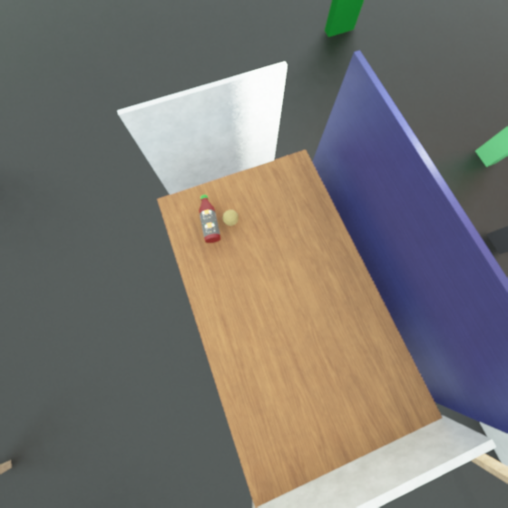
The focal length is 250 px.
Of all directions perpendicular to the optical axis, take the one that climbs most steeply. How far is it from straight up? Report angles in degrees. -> 75
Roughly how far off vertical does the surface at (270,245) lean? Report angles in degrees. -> 90
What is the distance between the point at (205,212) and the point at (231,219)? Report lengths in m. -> 0.11
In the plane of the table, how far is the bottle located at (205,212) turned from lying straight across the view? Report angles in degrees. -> 77
